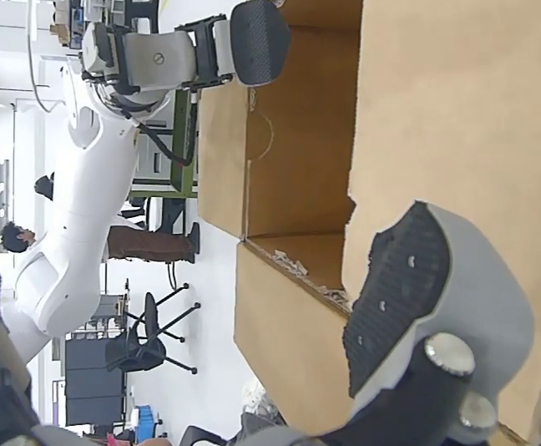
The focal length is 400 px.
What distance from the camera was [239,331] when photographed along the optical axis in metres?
0.454

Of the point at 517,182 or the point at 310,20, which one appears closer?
the point at 517,182

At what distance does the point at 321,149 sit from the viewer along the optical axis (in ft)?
1.694

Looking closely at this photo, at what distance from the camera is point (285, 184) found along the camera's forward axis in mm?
492

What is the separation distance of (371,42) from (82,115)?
0.960ft

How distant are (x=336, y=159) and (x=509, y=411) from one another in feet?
1.240

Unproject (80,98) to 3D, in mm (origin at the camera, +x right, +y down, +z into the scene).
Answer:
(-195, -126, 373)

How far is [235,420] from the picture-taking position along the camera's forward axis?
2537 millimetres

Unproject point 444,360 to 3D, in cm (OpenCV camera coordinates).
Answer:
(2.9, 2.4, 7.7)

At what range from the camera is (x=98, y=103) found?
34.9 cm

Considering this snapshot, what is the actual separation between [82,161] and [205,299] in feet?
9.502

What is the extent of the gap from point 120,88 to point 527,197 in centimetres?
23.6

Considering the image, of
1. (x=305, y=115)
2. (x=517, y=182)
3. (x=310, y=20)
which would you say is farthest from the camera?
(x=305, y=115)

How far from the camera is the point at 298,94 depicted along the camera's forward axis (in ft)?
1.603

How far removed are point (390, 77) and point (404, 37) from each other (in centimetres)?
2.1

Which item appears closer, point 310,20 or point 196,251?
point 310,20

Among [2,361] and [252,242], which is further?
[252,242]

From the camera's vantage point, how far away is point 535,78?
158 mm

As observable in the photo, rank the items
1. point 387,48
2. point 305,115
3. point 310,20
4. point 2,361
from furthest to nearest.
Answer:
point 305,115, point 310,20, point 387,48, point 2,361

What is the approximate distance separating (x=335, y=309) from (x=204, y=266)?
10.040 feet

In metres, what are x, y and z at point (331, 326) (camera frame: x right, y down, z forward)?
(0.039, 0.071, 0.290)

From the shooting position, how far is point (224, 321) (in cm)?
279.4

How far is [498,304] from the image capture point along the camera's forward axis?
0.273ft
